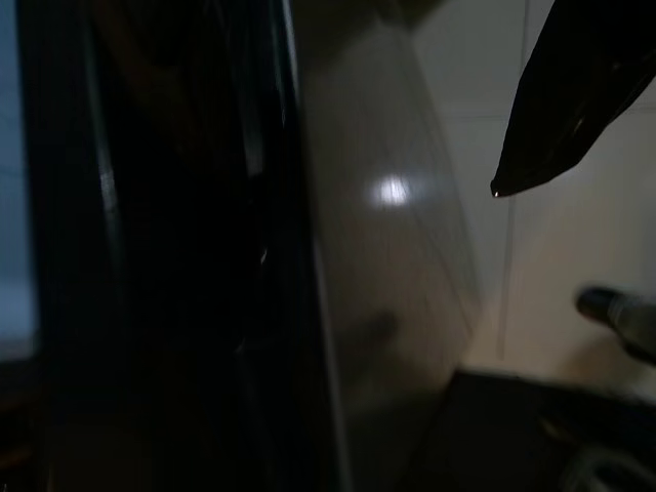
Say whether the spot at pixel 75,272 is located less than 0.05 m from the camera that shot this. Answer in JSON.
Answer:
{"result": false}
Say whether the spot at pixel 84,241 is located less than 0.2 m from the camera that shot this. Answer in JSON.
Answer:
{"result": true}
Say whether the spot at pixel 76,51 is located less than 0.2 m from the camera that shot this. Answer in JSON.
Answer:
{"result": true}
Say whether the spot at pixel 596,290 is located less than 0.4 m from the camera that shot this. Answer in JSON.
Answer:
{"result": false}
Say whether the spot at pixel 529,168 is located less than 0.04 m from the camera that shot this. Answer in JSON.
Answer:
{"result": false}
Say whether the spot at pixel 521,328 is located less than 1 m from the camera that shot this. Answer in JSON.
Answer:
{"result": true}
